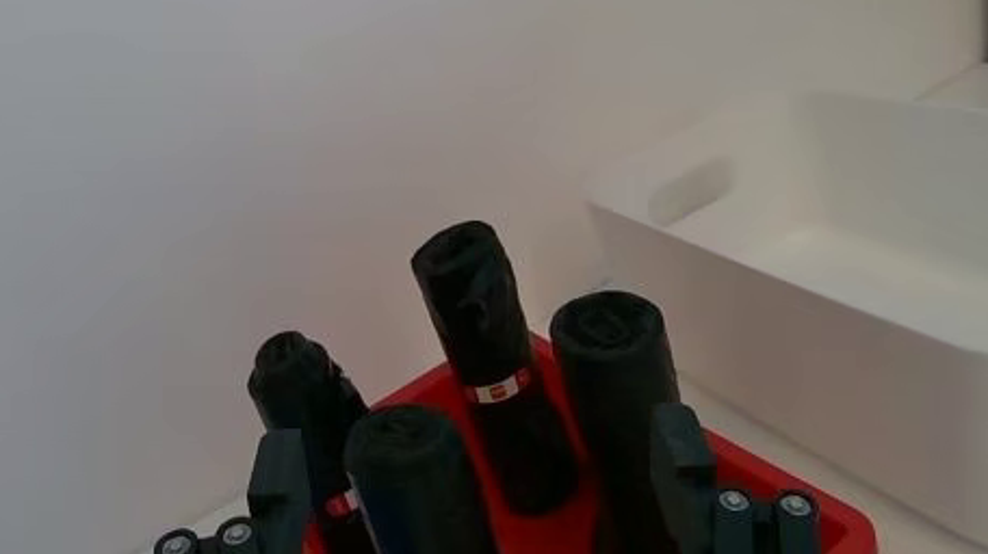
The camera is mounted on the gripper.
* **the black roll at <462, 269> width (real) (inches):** 1.4
